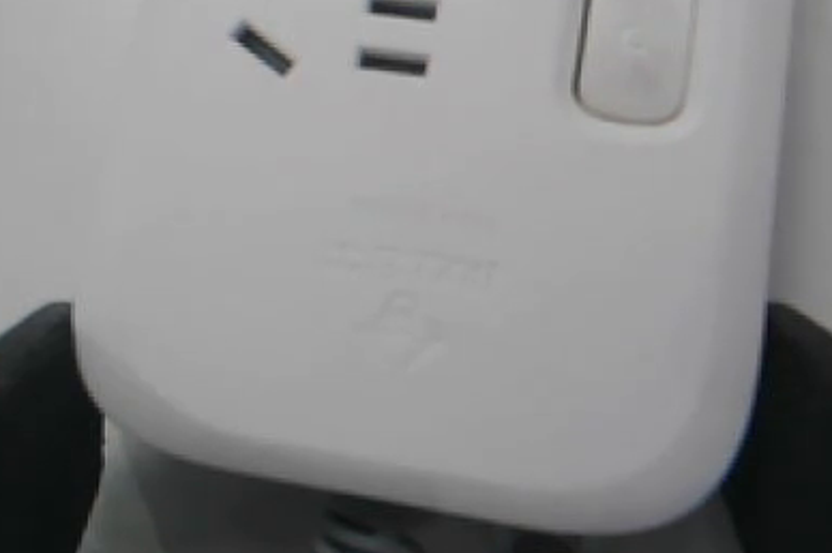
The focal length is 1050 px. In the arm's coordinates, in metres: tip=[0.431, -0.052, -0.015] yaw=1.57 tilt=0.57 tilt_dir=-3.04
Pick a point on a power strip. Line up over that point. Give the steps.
Power strip: at (436, 232)
Spot straight below the gripper: (424, 424)
Error right in the picture ≈ 0.002 m
Error up in the picture ≈ 0.019 m
Picture right, in the arm's axes = (cos(yaw), sin(yaw)) = (cos(1.57), sin(1.57)) = (0.001, 1.000)
Picture up, in the arm's axes = (-sin(yaw), cos(yaw)) = (-1.000, 0.001)
Move = error right × picture right + error up × picture up = 0.002 × (0.001, 1.000) + 0.019 × (-1.000, 0.001) = (-0.019, 0.002) m
New position = tip + move = (0.431, -0.052) + (-0.019, 0.002) = (0.412, -0.050) m
Length of the move = √((-0.019)² + 0.002²) = 0.019 m
Lined up before moving (within 0.02 m)? 0.019 < 0.02, so yes
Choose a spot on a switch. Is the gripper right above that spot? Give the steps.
Switch: at (640, 9)
Spot straight below the gripper: (424, 424)
Error right in the picture ≈ 0.022 m
Error up in the picture ≈ 0.041 m
Picture right, in the arm's axes = (cos(yaw), sin(yaw)) = (cos(1.57), sin(1.57)) = (0.001, 1.000)
Picture up, in the arm's axes = (-sin(yaw), cos(yaw)) = (-1.000, 0.001)
Move = error right × picture right + error up × picture up = 0.022 × (0.001, 1.000) + 0.041 × (-1.000, 0.001) = (-0.041, 0.022) m
New position = tip + move = (0.431, -0.052) + (-0.041, 0.022) = (0.390, -0.030) m
Length of the move = √((-0.041)² + 0.022²) = 0.047 m
Lined up (within 0.02 m)? 0.047 ≥ 0.02, so no
